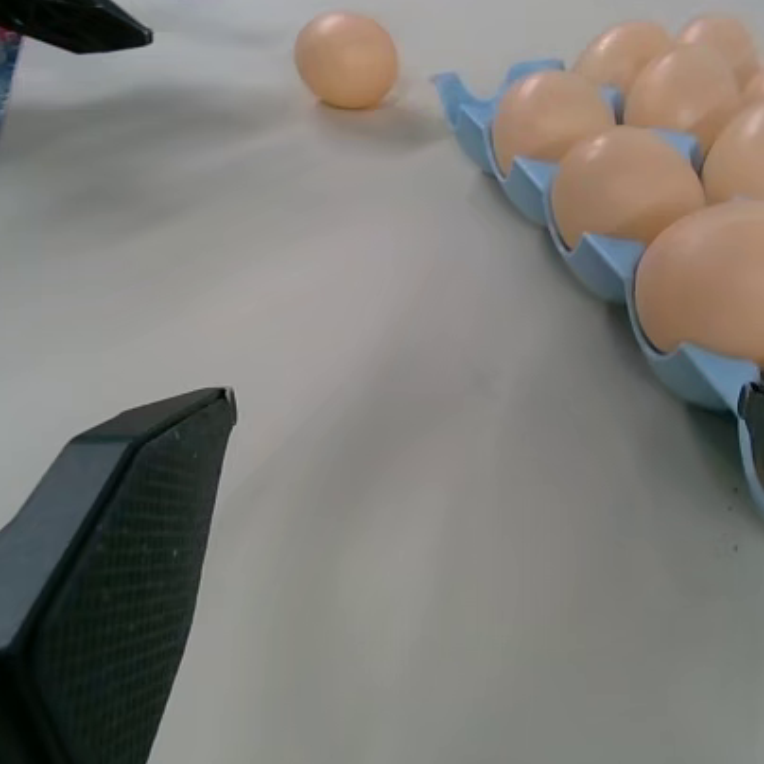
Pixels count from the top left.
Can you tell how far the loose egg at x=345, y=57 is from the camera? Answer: around 32.0 centimeters
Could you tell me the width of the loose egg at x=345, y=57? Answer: around 4.5 centimeters
